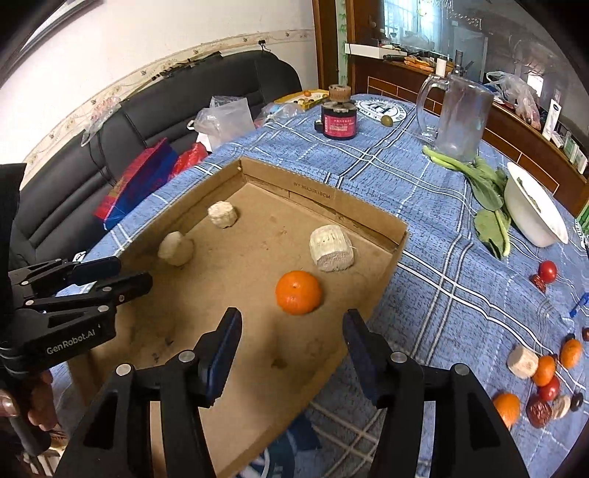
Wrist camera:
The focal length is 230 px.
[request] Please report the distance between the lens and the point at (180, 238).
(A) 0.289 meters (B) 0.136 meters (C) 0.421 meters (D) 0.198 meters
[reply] (D)
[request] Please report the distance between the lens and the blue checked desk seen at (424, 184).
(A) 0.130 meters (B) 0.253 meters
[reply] (B)
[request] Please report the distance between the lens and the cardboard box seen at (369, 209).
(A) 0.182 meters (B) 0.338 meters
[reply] (A)
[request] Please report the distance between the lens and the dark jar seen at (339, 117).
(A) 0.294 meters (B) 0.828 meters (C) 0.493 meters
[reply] (A)
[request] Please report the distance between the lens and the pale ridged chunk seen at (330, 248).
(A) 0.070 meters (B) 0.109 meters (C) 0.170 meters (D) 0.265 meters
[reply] (C)
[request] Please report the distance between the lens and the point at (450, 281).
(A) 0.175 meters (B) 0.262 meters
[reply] (A)
